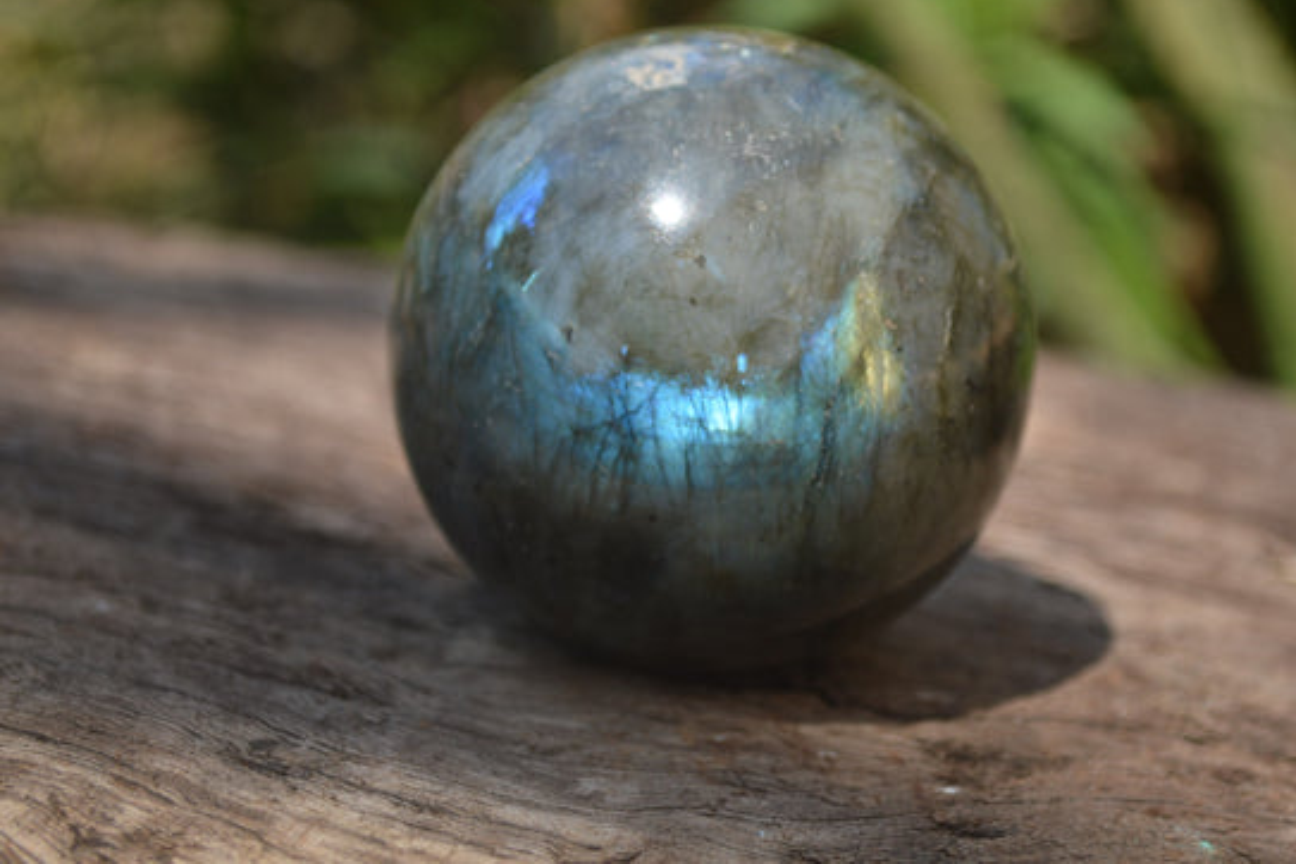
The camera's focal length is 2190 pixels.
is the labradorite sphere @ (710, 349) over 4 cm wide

Yep

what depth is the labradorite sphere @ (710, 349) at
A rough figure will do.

About 20 cm

